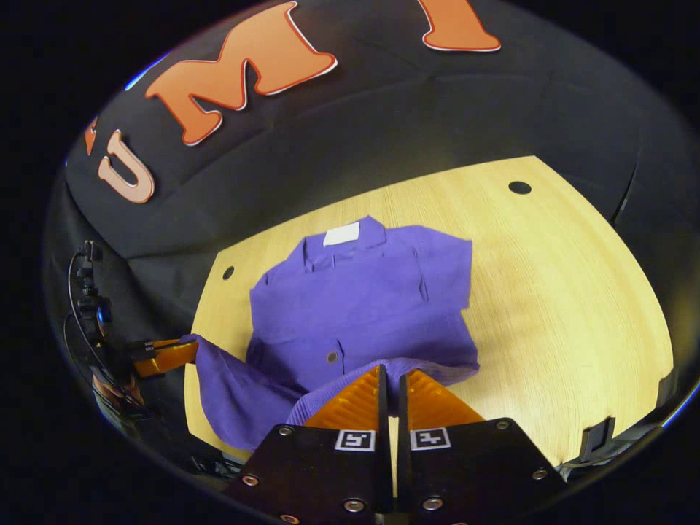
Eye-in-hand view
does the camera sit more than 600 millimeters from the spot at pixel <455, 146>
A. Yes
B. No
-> B
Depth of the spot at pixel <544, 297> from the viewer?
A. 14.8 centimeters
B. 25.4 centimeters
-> B
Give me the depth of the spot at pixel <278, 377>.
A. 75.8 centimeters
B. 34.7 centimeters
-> B
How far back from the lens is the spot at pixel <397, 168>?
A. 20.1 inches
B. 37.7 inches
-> A
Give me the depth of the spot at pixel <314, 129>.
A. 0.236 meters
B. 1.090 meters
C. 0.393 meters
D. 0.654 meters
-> C
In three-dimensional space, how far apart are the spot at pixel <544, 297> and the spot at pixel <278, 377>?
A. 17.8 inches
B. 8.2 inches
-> A
